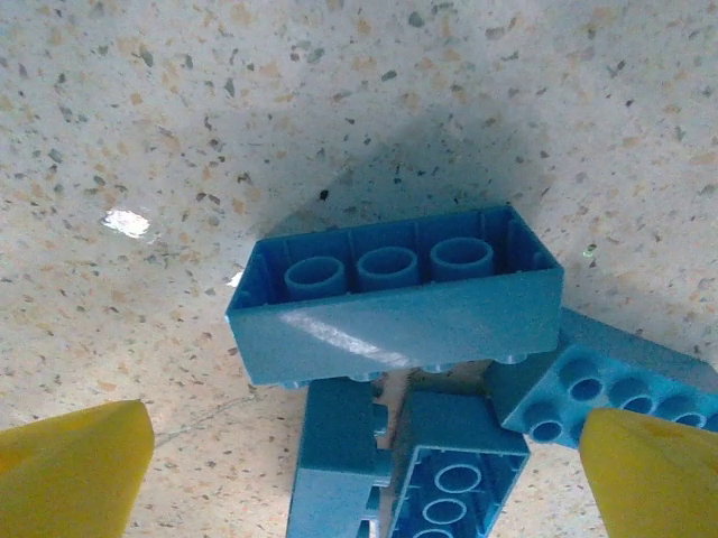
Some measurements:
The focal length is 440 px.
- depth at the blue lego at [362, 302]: 8 centimetres
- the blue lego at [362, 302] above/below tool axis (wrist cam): Up: 3 centimetres
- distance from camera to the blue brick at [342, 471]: 11 centimetres
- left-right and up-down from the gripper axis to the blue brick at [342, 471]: Left: 1 centimetre, then down: 2 centimetres
